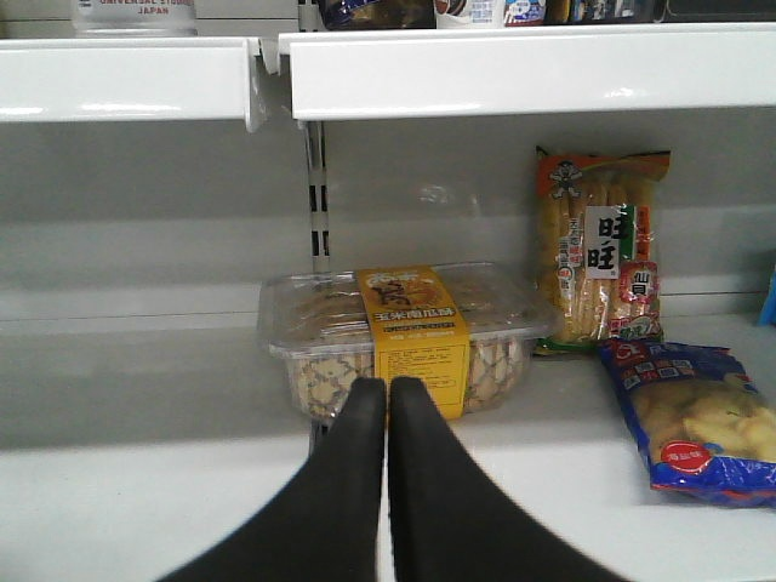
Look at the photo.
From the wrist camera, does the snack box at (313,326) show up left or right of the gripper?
Left, that's it.
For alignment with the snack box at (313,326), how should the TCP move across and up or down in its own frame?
Move 2 inches left and 6 inches down.
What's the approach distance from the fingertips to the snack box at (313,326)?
13 inches along the approach axis.
